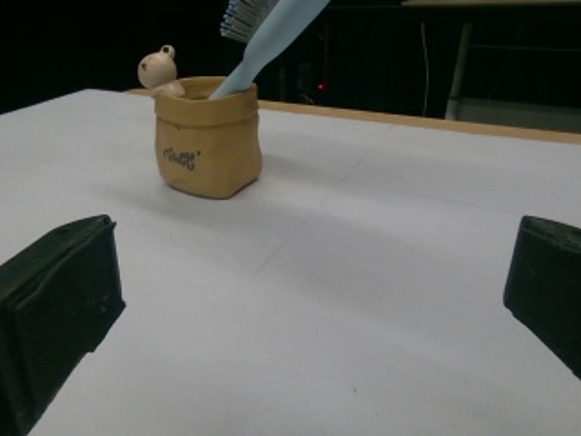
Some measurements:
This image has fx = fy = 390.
From the lens, the light-blue hairbrush at (262, 35) is about 8.7 inches away.
Looking through the camera, the tan sack-shaped cup at (207, 138) is about 10.7 inches away.
The depth of the point at (374, 398) is 6.1 inches.
In this image, the depth of the point at (305, 217) is roughly 10.7 inches.
